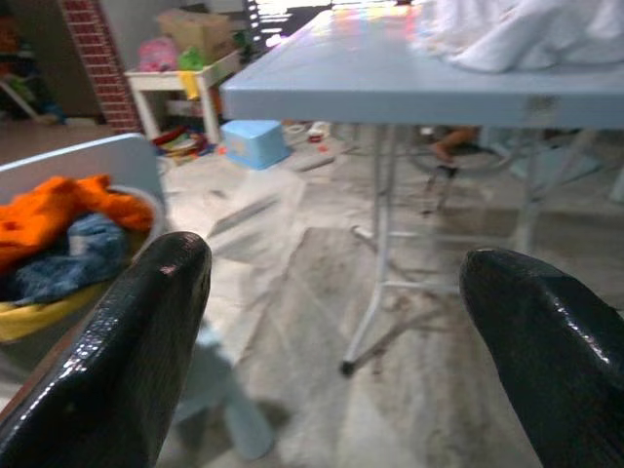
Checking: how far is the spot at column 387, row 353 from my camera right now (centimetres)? 104 centimetres
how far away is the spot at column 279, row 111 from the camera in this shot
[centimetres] 53 centimetres
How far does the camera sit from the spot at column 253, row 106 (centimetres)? 54 centimetres
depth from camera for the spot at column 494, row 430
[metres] 0.87 metres
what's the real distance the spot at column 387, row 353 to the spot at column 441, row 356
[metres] 0.14 metres
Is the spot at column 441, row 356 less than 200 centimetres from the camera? yes
